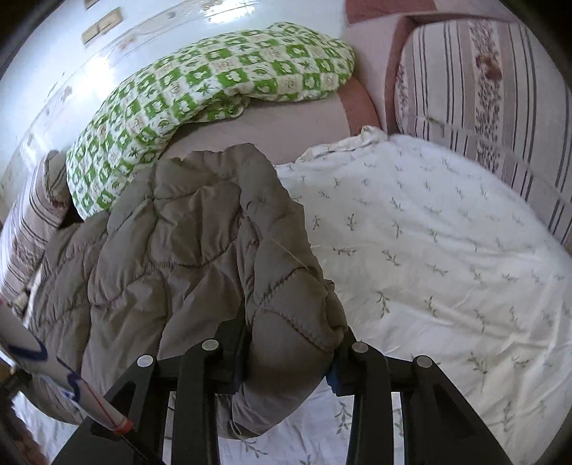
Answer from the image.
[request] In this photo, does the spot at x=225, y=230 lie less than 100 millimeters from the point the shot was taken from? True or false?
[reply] false
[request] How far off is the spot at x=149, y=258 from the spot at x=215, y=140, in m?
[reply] It's about 0.325 meters.
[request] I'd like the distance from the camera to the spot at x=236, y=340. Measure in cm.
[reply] About 7.9 centimeters.
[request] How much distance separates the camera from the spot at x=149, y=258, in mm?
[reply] 165 millimeters or so.
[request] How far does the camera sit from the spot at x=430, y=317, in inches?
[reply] The depth is 6.1 inches.
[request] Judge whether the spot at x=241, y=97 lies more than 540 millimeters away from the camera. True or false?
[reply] false
